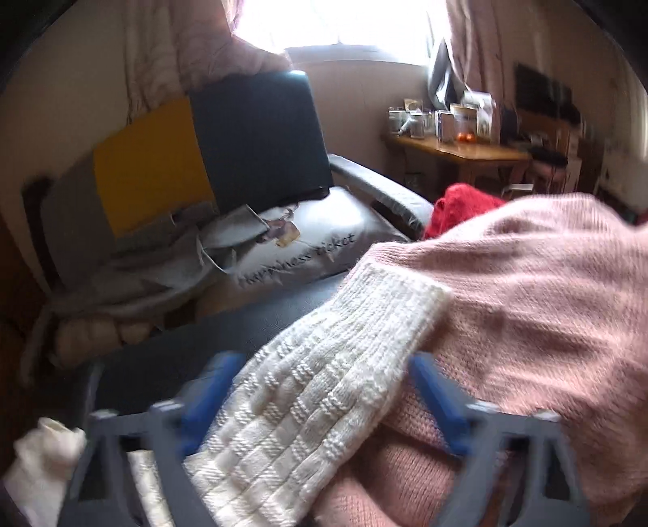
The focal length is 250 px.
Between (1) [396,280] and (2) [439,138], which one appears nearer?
(1) [396,280]

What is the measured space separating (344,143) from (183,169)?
2.224ft

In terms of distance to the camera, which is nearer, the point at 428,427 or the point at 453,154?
the point at 428,427

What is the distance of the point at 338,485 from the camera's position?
0.358 feet

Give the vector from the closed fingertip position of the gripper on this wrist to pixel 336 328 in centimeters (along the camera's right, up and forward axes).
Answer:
(0.8, 0.4, 3.9)

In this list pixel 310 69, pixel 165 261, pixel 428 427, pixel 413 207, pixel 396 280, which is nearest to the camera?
pixel 428 427

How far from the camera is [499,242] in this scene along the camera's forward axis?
0.114 meters

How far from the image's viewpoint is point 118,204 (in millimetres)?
547

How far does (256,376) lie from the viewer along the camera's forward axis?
164 millimetres

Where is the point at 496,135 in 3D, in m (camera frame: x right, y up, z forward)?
(0.802, 0.674, 0.796)

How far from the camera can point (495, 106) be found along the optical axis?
0.723m

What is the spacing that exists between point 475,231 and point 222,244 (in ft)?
1.623

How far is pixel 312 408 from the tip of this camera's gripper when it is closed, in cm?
4.1

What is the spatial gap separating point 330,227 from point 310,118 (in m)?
0.392

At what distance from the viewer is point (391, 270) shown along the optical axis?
17.6 centimetres

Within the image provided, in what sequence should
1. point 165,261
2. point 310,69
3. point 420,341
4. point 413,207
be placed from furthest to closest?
1. point 310,69
2. point 165,261
3. point 413,207
4. point 420,341

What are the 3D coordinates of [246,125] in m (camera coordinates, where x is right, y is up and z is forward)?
(-0.223, 0.450, 0.599)

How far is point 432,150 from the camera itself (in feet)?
2.335

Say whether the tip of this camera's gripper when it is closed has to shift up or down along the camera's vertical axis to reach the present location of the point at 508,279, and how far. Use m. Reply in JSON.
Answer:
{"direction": "up", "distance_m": 0.037}

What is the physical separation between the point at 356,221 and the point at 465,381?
0.495 meters

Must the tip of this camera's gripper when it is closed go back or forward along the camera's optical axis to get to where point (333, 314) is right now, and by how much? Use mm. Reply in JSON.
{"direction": "forward", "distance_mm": 51}

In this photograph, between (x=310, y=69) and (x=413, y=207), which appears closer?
(x=413, y=207)

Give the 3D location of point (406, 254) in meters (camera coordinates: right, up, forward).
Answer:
(0.062, 0.019, 0.178)

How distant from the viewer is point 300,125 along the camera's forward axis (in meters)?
0.647

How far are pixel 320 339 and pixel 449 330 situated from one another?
0.278ft

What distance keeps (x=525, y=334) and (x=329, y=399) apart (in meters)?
0.110

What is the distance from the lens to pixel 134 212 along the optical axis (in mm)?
576
